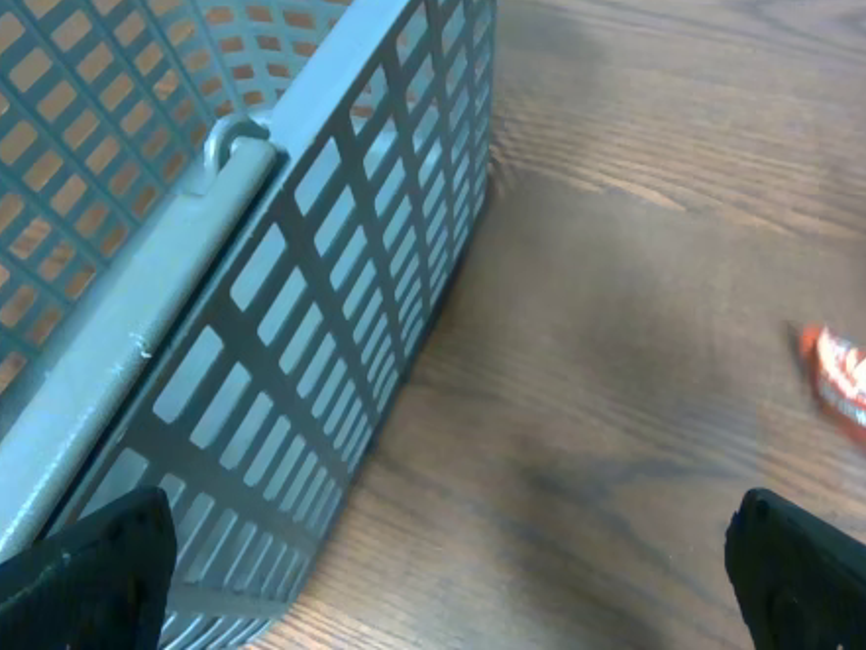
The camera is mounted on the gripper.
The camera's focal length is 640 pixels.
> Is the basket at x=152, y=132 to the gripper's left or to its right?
Left
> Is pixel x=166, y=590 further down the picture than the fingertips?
Yes
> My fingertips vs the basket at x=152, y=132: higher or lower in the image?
Lower
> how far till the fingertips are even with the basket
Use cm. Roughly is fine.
38 cm
